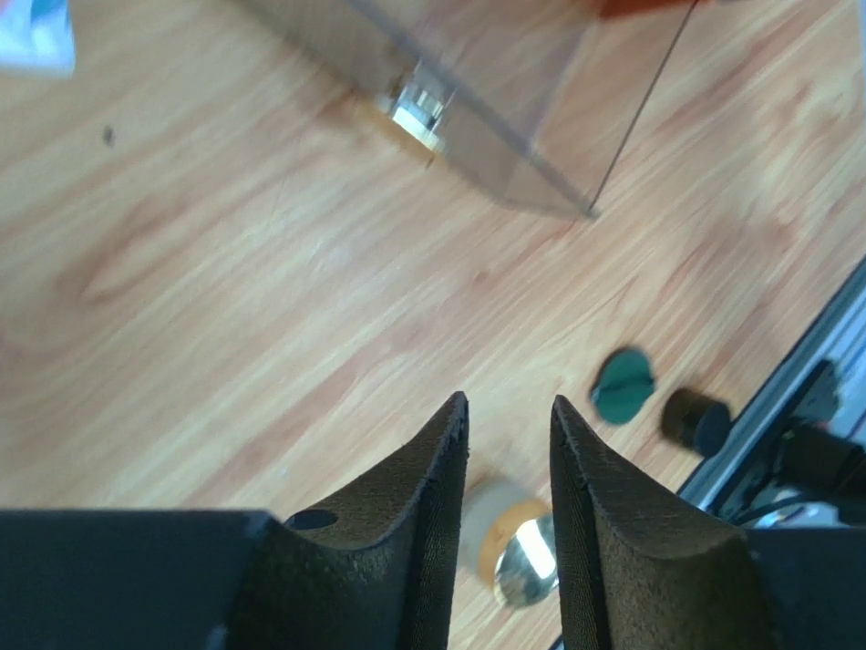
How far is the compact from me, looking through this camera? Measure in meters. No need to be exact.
0.30m.

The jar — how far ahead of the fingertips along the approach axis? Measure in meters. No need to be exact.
0.14m.

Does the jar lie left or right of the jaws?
Right.

